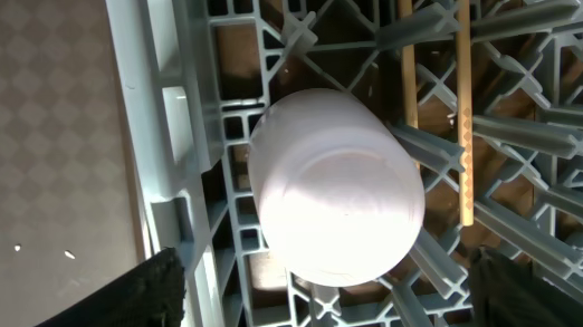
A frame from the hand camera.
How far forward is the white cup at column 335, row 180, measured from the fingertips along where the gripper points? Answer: 3.0 cm
